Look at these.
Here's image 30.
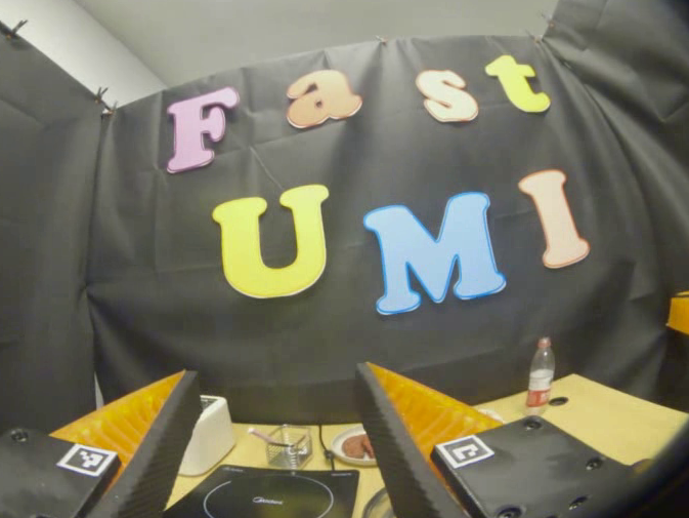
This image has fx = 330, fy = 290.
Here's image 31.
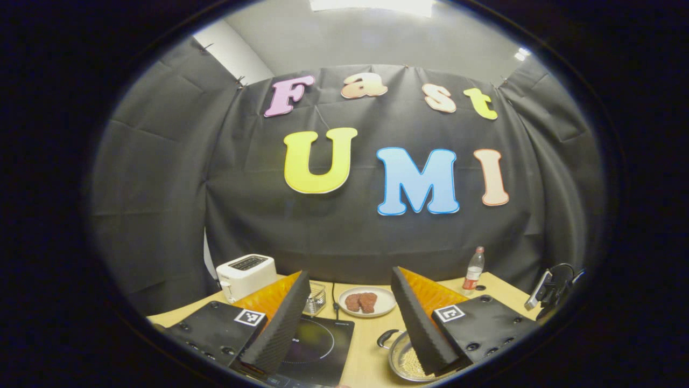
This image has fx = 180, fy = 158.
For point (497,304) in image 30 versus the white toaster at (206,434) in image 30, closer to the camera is the white toaster at (206,434) in image 30.
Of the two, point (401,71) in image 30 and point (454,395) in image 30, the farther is point (401,71) in image 30.
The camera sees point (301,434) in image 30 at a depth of 67.3 cm.
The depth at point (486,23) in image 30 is 185.8 cm.
